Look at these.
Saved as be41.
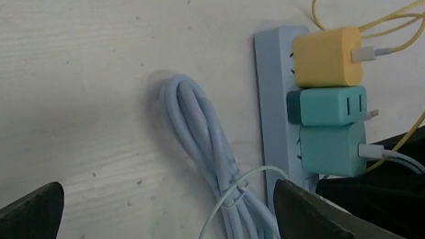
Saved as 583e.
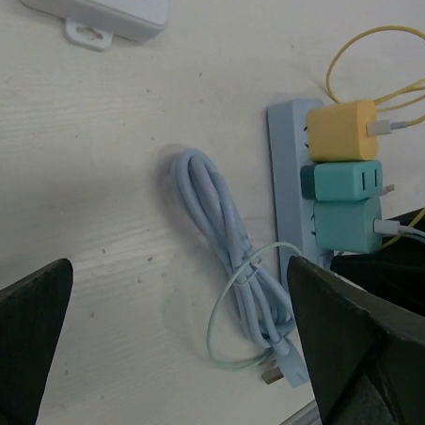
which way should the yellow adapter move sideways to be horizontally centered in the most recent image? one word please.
Left.
